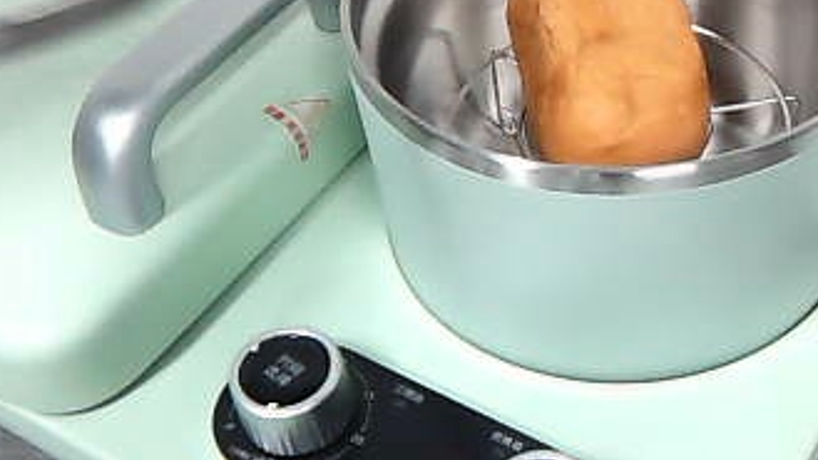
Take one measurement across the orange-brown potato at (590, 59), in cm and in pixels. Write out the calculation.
True span: about 5.2 cm
Endpoints: (520, 74), (698, 36)
Span in pixels = sqrt((698 - 520)^2 + (74 - 36)^2) = 182 px
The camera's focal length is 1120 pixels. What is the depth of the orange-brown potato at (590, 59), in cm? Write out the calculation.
Distance = focal length * true span / span in pixels = 1120 * 5.2 / 182 = 32.0 cm
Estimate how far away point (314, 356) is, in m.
0.321
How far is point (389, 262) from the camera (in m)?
0.372
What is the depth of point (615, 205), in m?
0.275
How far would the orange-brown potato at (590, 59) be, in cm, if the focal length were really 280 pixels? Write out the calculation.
Distance = focal length * true span / span in pixels = 280 * 5.2 / 182 = 8.0 cm
